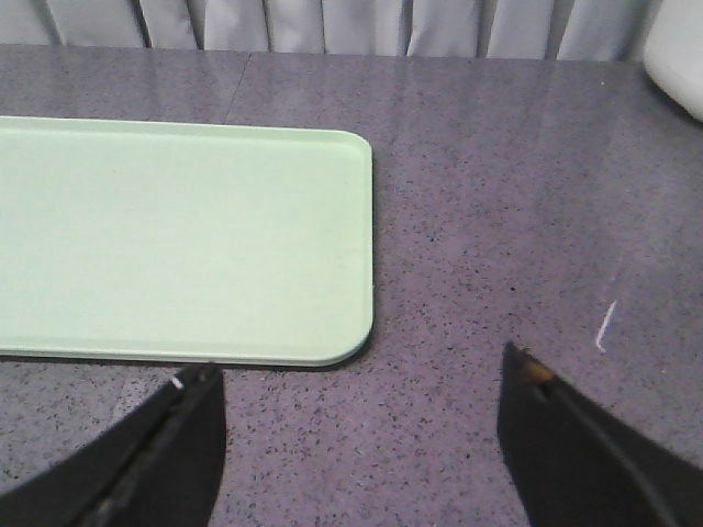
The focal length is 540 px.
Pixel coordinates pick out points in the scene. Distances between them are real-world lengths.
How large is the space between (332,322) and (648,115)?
0.43 metres

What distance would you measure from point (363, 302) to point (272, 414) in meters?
0.09

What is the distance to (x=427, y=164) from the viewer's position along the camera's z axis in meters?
0.48

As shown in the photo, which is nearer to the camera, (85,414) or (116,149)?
(85,414)

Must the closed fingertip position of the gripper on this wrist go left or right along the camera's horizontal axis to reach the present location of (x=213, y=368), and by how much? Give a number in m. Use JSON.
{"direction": "left", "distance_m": 0.030}

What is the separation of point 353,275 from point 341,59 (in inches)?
14.76

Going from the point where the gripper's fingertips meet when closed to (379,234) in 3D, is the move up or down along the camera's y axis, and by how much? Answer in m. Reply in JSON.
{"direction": "up", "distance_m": 0.044}

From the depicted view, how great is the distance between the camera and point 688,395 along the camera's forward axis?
30.2 centimetres

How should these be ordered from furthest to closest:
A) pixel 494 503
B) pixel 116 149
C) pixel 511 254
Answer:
1. pixel 116 149
2. pixel 511 254
3. pixel 494 503

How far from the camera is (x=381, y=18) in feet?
2.11

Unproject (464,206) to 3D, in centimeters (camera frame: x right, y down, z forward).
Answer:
(9.2, -3.5, 43.0)

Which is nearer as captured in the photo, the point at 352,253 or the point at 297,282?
the point at 297,282

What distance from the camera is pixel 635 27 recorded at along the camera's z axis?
646 millimetres

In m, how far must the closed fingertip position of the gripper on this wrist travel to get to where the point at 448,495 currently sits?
0.17

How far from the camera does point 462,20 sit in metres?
0.64

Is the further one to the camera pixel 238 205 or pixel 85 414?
pixel 238 205

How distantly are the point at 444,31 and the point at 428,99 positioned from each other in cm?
12.8

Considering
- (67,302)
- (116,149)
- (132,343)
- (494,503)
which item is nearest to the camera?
(494,503)

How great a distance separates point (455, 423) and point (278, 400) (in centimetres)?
9.5

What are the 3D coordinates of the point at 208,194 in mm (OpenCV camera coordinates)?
(-111, -44, 429)

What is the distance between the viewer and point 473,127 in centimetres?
53.0

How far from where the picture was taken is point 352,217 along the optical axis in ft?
1.35

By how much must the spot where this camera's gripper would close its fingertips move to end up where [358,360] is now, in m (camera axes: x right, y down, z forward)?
(0.003, 0.032, 0.197)

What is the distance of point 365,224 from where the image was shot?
40.2cm

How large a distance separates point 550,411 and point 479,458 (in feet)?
0.66

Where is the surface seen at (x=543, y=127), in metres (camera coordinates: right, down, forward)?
(0.192, -0.121, 0.534)

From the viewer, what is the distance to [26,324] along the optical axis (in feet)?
1.06
